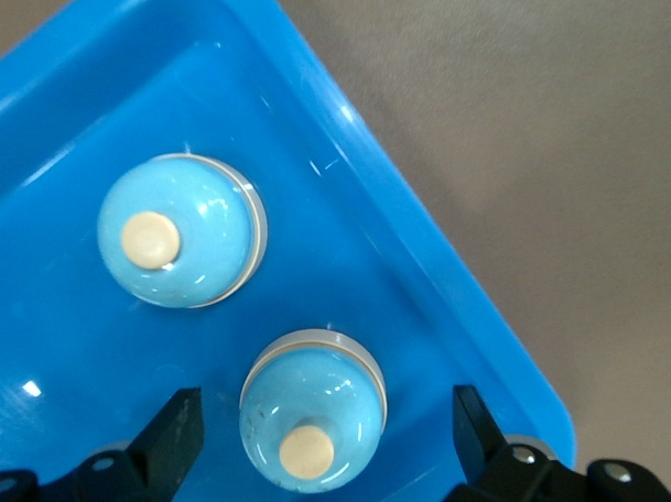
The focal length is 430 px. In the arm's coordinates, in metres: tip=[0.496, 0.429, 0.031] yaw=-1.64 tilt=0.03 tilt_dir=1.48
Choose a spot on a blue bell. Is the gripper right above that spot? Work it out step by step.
Blue bell: pixel (314, 425)
Going straight down, the gripper lands at: (326, 394)
Gap right in the picture: about -0.004 m
Gap up in the picture: about -0.009 m
Picture right, in the arm's axes = (cos(yaw), sin(yaw)) = (cos(-1.64), sin(-1.64)) = (-0.069, -0.998)
Picture up, in the arm's axes = (-sin(yaw), cos(yaw)) = (0.998, -0.069)
Move = gap right * picture right + gap up * picture up = -0.004 * (-0.069, -0.998) + (-0.009) * (0.998, -0.069) = (-0.009, 0.005) m
New position = tip + move = (0.496, 0.429) + (-0.009, 0.005) = (0.487, 0.434) m
Length of the move = sqrt((-0.009)^2 + 0.005^2) = 0.010 m
Lined up (within 0.02 m)? 0.010 < 0.02, so yes
